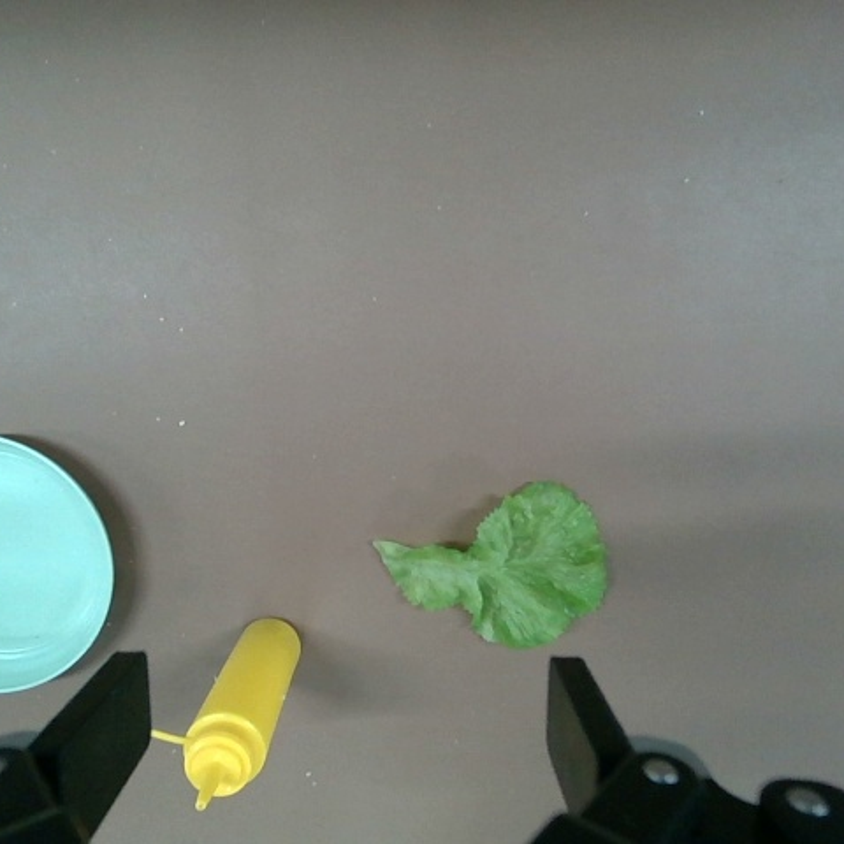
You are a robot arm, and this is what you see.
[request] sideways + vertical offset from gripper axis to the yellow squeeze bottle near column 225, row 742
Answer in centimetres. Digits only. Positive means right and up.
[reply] (-8, -14)
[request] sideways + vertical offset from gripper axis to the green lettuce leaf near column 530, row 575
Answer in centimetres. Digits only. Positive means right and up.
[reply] (11, -9)
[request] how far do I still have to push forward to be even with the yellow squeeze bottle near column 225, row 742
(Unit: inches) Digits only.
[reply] 8
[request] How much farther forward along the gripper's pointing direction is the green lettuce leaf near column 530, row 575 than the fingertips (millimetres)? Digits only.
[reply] 331
